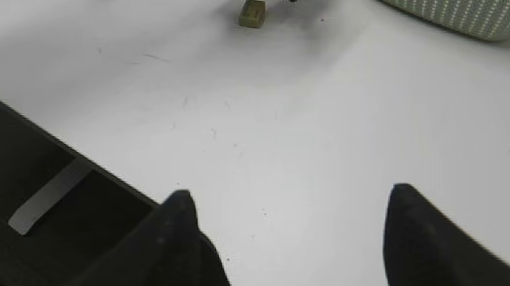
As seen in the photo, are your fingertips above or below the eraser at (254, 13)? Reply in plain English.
The fingertips appear below the eraser at (254, 13) in the photo.
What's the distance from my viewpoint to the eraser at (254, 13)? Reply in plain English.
Measured from the camera, the eraser at (254, 13) is 50.4 cm away.
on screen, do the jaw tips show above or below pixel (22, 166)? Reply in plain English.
The jaw tips appear below pixel (22, 166) in the photo.
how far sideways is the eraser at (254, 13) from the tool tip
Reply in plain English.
Lining my fingers up with the eraser at (254, 13) takes a sideways move of 3.4 cm to the left.
